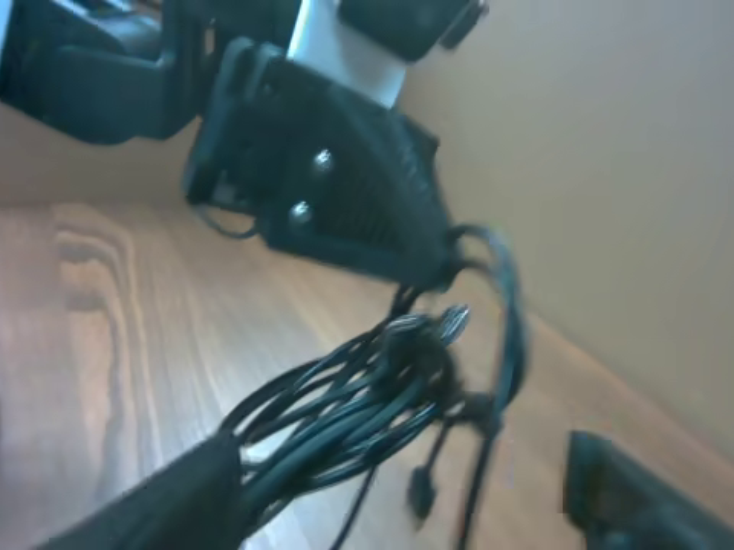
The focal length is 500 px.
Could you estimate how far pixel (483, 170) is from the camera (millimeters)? 903 mm
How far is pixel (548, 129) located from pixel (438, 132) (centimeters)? 27.7 cm
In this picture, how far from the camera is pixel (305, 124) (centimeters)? 18.1 cm
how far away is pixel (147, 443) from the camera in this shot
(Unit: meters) 0.492 m
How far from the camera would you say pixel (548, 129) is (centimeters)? 77.2 cm
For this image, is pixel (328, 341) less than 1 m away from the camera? yes
